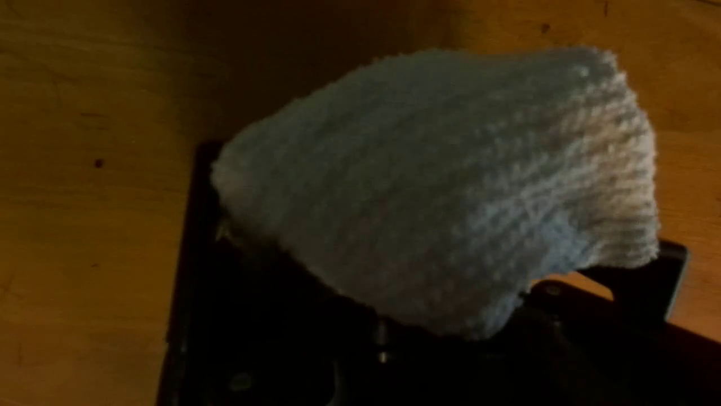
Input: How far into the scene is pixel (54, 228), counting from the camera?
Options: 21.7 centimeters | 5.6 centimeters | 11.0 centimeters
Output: 21.7 centimeters
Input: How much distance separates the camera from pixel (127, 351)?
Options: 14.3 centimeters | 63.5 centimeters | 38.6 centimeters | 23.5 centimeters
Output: 23.5 centimeters
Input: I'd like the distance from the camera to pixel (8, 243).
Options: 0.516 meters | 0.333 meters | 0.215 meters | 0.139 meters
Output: 0.215 meters
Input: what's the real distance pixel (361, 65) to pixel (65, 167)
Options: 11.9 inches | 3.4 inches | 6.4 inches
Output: 6.4 inches
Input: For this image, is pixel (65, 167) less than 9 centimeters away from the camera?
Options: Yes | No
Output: No
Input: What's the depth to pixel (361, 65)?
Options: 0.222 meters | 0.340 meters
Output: 0.222 meters
